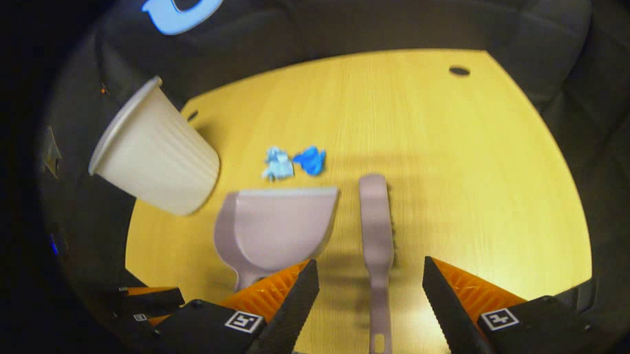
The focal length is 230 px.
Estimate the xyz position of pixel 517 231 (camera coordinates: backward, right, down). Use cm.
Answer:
(-19.7, 25.7, 7.7)

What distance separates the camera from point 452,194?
0.853 feet

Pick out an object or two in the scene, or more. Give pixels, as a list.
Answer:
- lilac dustpan [270,226]
- white ribbed garbage bin [154,155]
- matching small broom [375,248]

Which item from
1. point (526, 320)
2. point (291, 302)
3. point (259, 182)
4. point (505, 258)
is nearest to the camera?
point (526, 320)

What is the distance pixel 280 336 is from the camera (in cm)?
8.0

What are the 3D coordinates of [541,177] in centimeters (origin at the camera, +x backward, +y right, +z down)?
(-21.2, 33.3, -1.0)

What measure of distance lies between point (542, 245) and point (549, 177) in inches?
5.06

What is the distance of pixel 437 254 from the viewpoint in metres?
0.23

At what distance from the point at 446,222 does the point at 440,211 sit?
0.02 meters

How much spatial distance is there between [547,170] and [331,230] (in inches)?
14.11

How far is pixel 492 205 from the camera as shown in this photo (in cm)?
22.9

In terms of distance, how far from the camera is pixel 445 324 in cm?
7.9

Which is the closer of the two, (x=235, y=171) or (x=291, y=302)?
(x=291, y=302)

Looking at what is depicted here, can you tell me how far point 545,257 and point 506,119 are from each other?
0.27 metres

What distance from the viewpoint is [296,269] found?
13.8cm

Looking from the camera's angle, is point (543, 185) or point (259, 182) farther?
point (259, 182)

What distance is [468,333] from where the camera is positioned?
2.15 inches

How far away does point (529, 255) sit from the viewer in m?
0.17
